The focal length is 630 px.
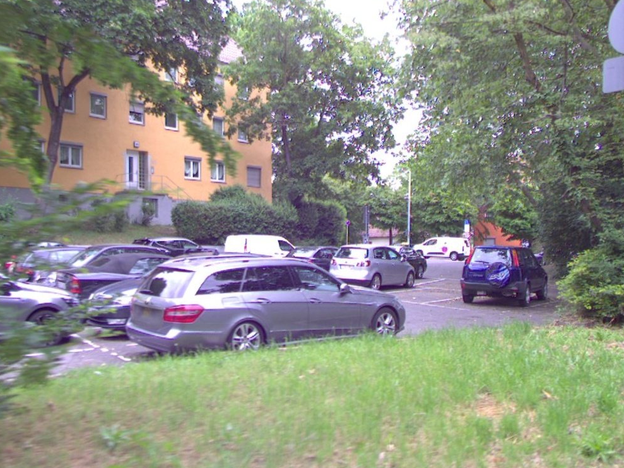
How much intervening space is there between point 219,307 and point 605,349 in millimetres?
4800

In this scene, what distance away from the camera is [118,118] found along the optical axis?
33.7 meters

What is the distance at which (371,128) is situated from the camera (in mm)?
35631

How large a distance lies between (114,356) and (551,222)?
23530 mm

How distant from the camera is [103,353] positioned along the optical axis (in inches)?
357

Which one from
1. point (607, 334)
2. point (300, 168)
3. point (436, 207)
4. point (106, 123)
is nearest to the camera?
point (607, 334)

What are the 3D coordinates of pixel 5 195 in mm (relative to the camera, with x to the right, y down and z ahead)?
(-14666, -1803, 28904)

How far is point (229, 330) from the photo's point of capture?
27.8 ft

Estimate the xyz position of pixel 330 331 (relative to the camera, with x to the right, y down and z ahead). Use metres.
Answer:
(0.25, 1.34, 8.93)

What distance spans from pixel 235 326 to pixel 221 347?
2.12 ft

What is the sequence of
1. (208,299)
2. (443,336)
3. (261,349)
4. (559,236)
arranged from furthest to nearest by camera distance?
(559,236)
(443,336)
(208,299)
(261,349)

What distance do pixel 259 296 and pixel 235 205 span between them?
23.8 meters

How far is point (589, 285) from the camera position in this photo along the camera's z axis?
11320 mm

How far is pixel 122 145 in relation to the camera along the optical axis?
33927 mm

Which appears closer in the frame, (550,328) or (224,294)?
(224,294)

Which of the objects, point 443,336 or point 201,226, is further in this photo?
point 201,226

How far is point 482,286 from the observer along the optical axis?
17.7 meters

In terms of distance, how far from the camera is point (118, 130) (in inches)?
1327

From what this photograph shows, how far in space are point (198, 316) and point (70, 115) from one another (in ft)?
87.8

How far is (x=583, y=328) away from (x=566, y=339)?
4.38 feet

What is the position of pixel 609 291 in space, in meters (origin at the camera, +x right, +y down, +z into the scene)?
(5.06, 0.96, 11.17)

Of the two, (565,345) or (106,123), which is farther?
(106,123)

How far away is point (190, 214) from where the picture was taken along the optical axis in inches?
1209
